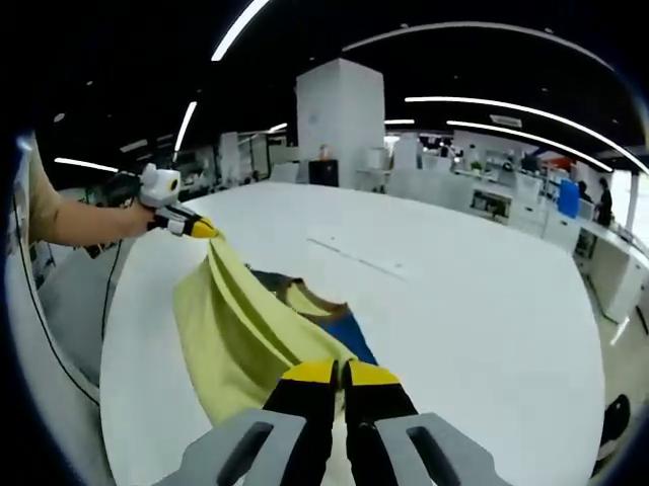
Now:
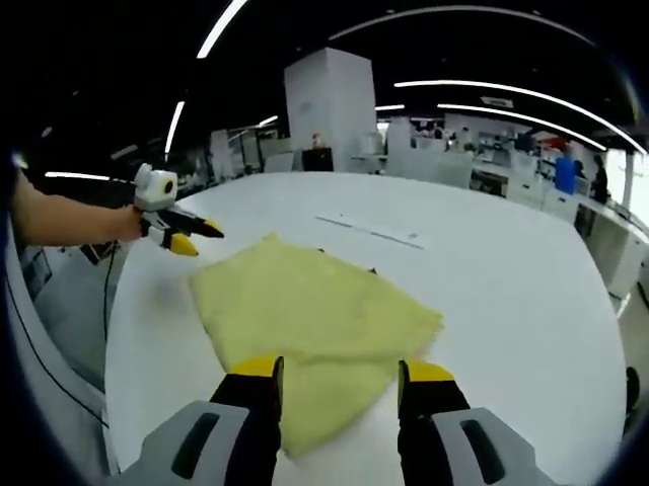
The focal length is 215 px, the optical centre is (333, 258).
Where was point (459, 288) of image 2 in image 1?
[434, 327]
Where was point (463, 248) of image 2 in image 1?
[448, 282]
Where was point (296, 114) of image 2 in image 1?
[306, 124]
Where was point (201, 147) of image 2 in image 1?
[210, 148]
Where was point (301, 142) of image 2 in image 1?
[309, 152]
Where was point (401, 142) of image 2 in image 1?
[406, 158]
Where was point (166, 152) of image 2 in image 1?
[176, 150]
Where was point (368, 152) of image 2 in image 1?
[374, 166]
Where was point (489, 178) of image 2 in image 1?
[493, 198]
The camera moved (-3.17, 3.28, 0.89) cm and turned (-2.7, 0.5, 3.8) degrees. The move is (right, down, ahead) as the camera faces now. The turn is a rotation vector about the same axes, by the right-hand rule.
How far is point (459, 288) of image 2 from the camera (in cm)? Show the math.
Match in image 1: (434, 327)
Lens distortion: too large to triangulate
Depth by eye ~ 25.8 cm
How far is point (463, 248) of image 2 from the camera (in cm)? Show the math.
Match in image 1: (448, 282)
Lens distortion: too large to triangulate
Depth by eye ~ 34.5 cm
